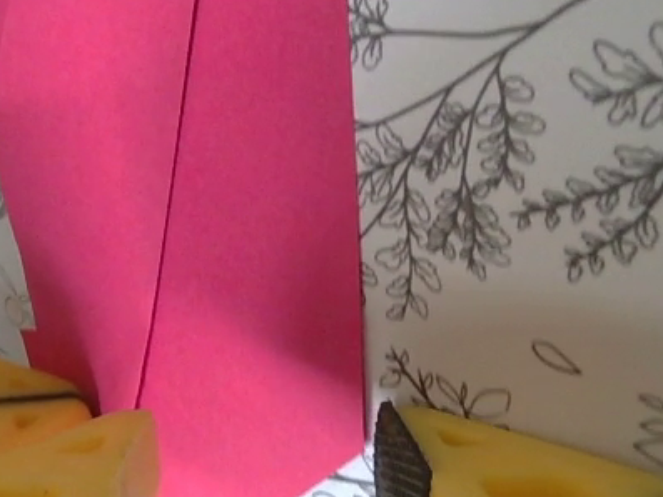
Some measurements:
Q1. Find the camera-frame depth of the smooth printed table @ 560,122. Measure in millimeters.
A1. 71mm.

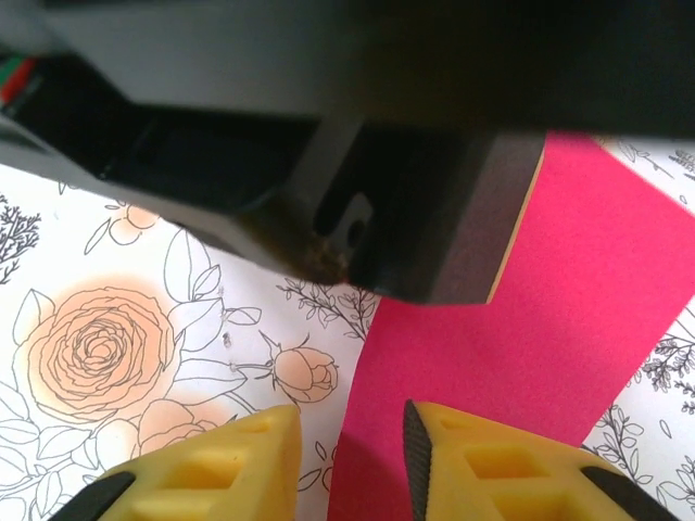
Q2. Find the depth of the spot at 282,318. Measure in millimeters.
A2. 130mm.

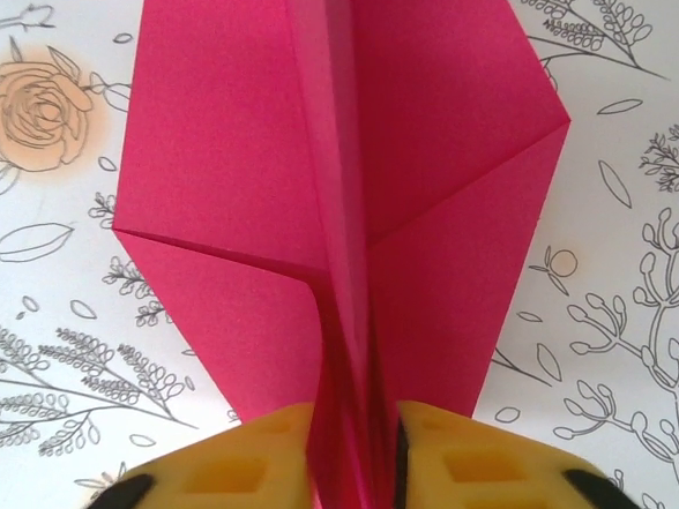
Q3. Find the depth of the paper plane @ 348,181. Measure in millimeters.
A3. 100mm.

